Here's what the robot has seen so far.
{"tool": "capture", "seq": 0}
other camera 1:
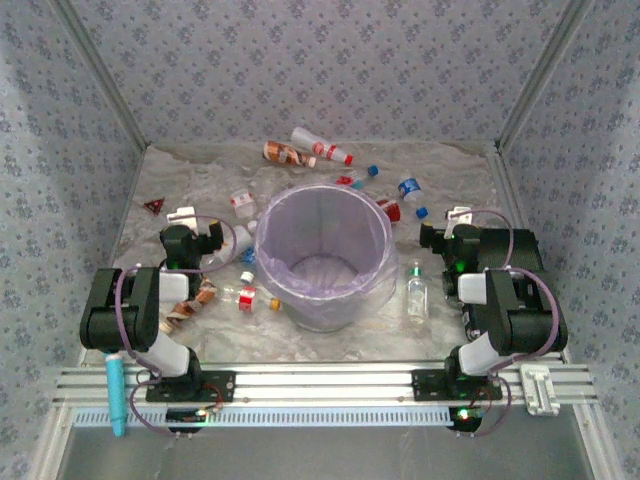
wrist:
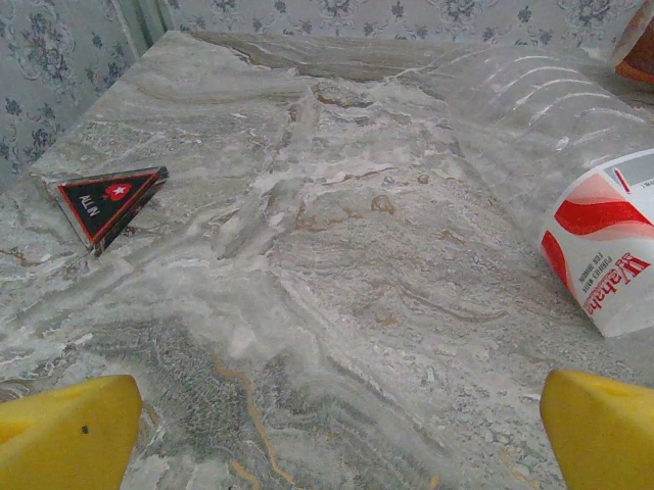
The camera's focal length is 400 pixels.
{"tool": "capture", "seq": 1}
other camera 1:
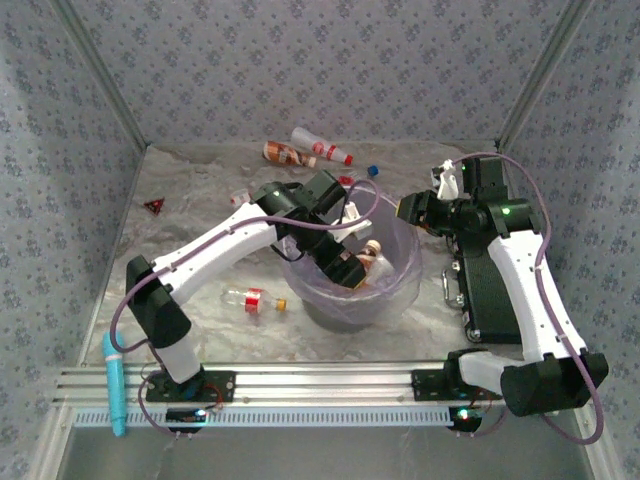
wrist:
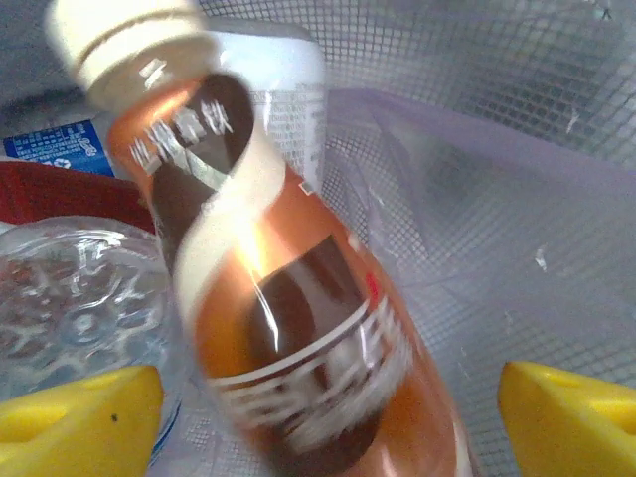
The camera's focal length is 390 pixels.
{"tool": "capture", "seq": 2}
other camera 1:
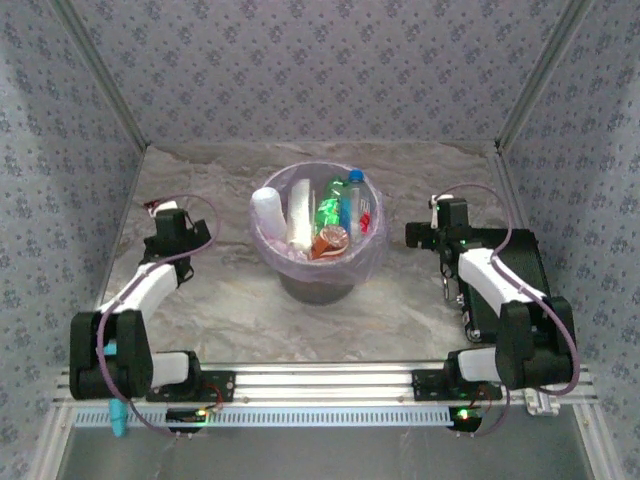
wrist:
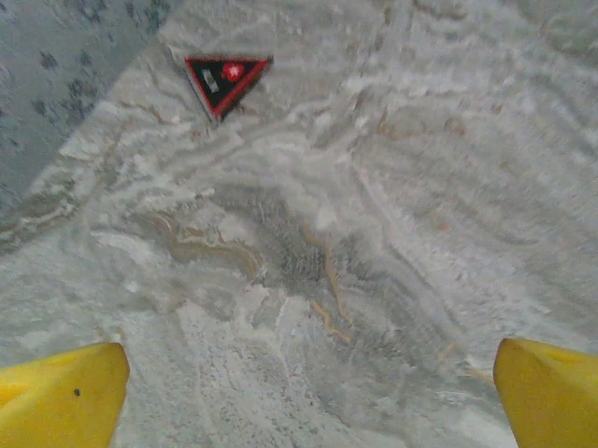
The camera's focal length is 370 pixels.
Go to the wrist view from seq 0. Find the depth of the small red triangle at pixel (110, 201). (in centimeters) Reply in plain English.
Its depth is about 23.0 cm.

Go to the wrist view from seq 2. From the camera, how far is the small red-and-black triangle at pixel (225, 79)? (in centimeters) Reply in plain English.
I'd say 25.2 cm.

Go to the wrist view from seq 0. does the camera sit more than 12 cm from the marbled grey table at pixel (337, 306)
Yes

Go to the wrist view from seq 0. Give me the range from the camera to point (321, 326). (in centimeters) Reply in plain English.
It's 18.3 cm away.

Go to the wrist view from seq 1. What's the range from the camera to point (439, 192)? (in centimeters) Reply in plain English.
I'd estimate 14.9 cm.

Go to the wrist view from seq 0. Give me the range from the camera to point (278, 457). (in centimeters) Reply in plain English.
Estimated at 14.8 cm.

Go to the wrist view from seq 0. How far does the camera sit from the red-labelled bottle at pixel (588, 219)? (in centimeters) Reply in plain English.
About 16.1 cm.

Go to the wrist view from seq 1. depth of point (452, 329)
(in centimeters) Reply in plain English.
Its depth is about 15.2 cm.

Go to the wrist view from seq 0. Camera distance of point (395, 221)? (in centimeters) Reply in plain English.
It's about 22.3 cm away.

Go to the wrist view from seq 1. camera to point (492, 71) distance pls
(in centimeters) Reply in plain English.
11.8 cm, roughly.

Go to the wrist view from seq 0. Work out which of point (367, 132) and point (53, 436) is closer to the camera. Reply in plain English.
Point (53, 436), I think.

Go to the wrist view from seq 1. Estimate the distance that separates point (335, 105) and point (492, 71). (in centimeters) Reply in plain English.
~6.6 cm

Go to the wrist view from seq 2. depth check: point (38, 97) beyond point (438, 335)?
Yes

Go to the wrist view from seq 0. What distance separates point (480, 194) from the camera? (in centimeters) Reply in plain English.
23.5 cm or so.

